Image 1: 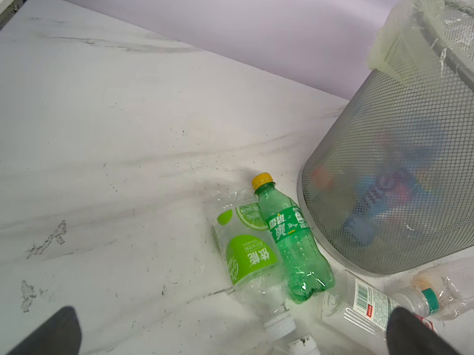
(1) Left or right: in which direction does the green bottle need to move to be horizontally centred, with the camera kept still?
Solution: left
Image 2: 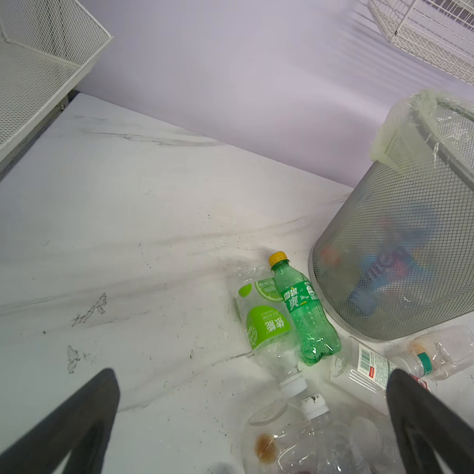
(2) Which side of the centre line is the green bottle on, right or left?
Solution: right
